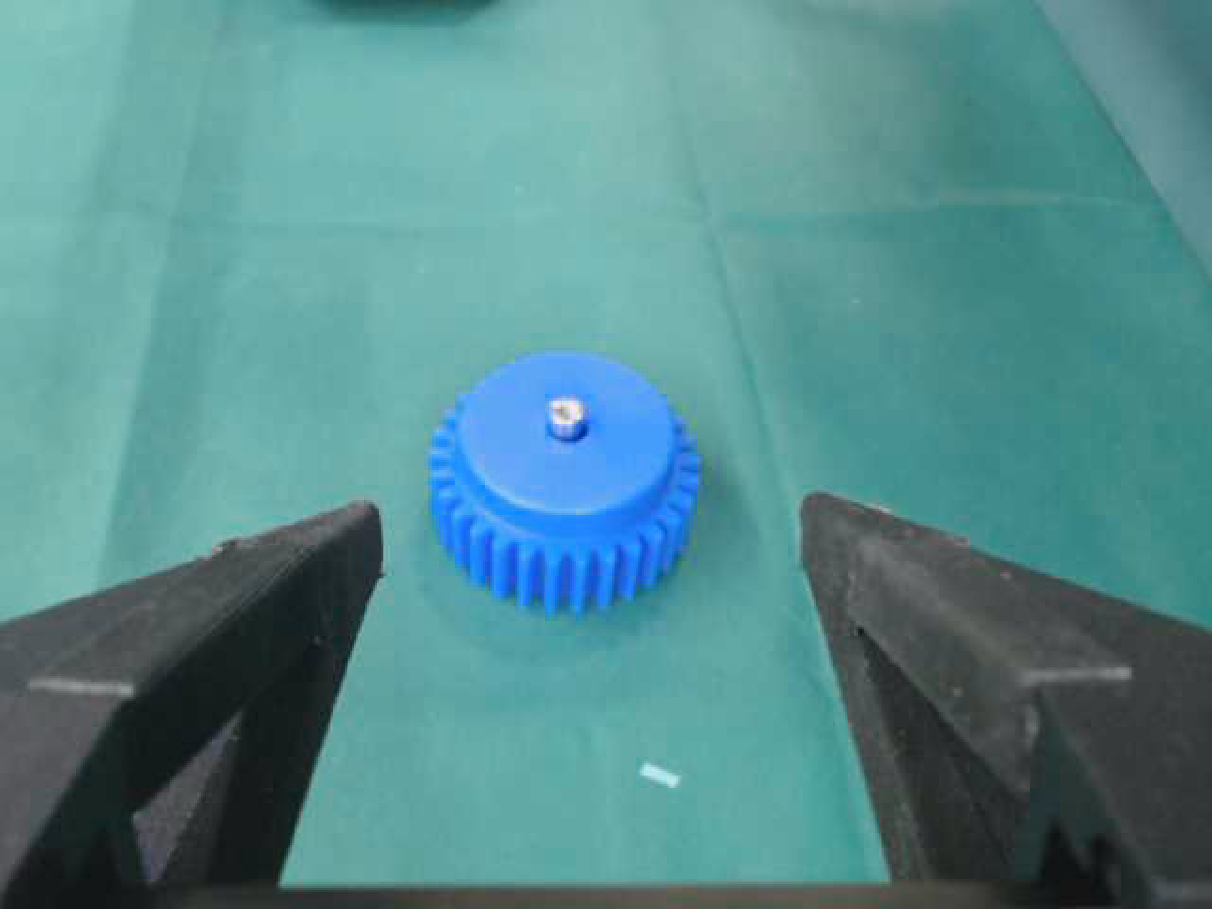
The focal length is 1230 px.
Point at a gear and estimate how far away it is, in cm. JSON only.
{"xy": [565, 463], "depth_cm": 40.0}
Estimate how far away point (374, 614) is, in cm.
40.5
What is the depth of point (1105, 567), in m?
0.436
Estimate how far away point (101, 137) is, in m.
0.556
